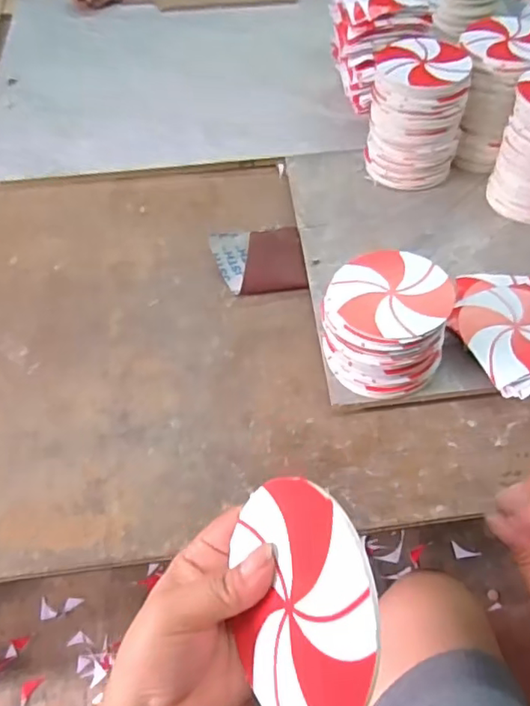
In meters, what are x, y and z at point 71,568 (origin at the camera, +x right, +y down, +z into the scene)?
(-0.151, 0.172, 0.451)

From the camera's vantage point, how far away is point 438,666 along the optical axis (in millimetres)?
467

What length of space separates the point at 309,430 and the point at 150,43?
0.725 m

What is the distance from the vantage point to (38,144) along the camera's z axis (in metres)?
0.834

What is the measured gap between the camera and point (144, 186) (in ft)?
2.562

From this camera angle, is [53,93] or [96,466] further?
[53,93]

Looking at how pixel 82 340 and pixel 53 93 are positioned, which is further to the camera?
pixel 53 93

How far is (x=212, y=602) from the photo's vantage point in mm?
226

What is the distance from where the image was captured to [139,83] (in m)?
0.919

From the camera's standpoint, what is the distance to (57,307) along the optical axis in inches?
25.68

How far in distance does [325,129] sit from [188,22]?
1.137 ft

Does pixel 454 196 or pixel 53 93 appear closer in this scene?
pixel 454 196

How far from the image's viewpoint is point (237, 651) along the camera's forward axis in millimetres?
247

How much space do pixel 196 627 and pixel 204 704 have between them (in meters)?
0.042

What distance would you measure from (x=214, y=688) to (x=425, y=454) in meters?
0.307

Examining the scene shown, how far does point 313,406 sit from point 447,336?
0.145 metres

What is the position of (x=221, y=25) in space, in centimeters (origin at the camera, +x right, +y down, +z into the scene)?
(-5.8, -49.3, 99.5)

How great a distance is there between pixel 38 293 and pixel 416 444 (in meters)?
0.438

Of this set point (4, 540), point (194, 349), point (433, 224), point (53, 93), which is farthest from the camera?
point (53, 93)

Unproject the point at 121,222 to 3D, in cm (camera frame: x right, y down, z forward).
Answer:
(-16.6, -14.7, 74.4)

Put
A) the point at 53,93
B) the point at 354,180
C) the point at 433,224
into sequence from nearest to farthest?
the point at 433,224 → the point at 354,180 → the point at 53,93

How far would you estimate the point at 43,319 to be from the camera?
2.105 ft

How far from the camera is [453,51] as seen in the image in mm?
667
